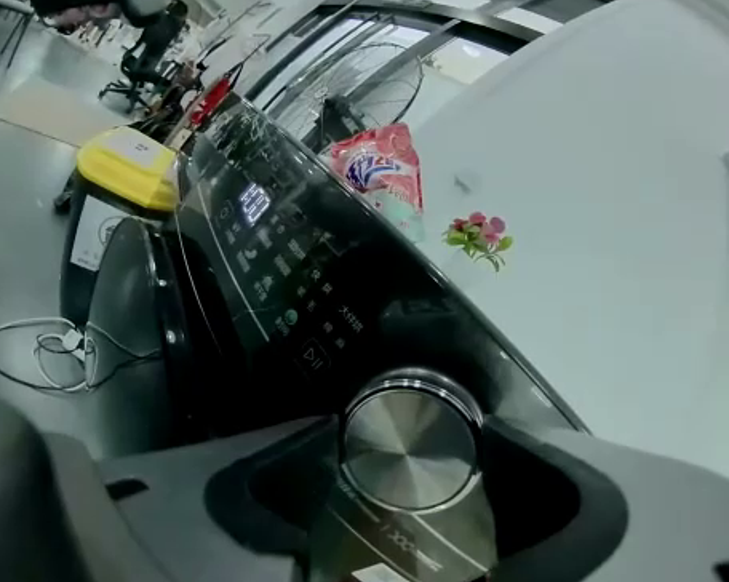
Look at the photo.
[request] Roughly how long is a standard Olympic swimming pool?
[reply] 50 metres
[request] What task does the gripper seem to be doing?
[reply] Turning an appliance's control knob
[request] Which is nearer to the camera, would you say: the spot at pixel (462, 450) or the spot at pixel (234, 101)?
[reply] spot at pixel (462, 450)
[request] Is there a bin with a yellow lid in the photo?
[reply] Yes, there is
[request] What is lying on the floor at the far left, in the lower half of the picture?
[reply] A white cable
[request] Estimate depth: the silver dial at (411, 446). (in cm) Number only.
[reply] 8.6
